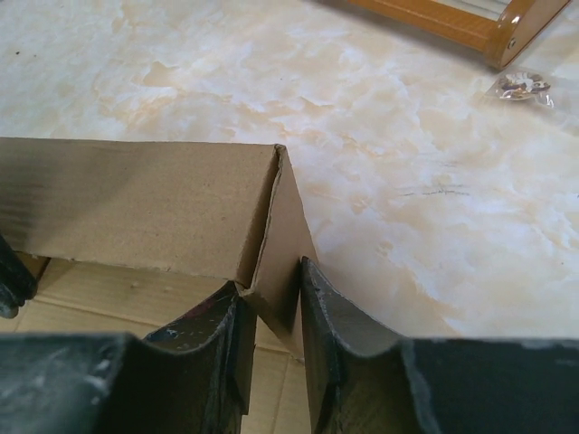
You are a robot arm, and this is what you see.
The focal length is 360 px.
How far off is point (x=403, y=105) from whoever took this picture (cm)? 22.8cm
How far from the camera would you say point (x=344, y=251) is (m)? 0.191m
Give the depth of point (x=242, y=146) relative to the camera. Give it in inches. 4.8in
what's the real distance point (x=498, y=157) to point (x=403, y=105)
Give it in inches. 2.6in
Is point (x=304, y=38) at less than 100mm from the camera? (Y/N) N
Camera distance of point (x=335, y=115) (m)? 0.237m
